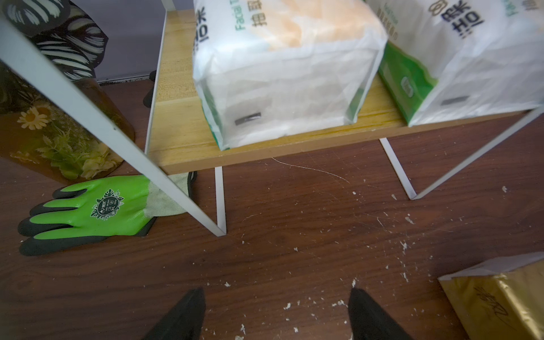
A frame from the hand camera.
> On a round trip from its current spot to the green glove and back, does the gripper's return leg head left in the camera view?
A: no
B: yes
A
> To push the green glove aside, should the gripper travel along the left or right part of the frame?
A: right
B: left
B
